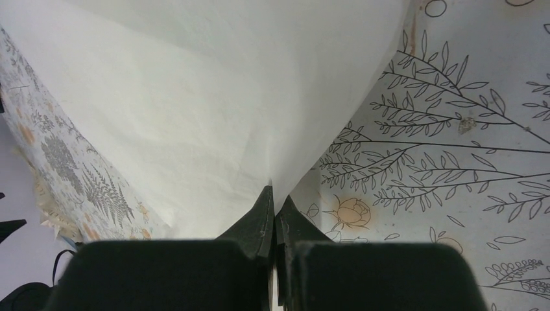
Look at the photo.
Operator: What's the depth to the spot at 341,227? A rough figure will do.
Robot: ~0.15 m.
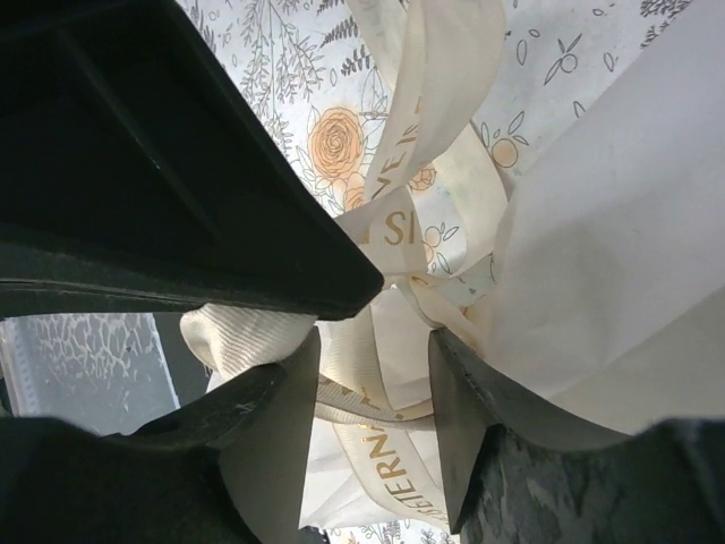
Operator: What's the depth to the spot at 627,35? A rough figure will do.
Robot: ~0.18 m.
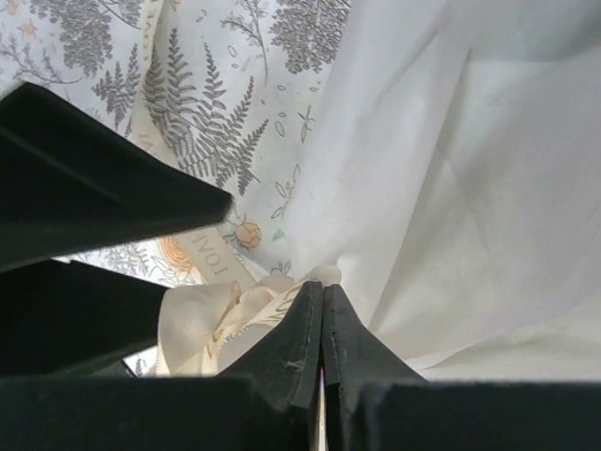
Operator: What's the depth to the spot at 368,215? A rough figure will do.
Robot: ~0.19 m.
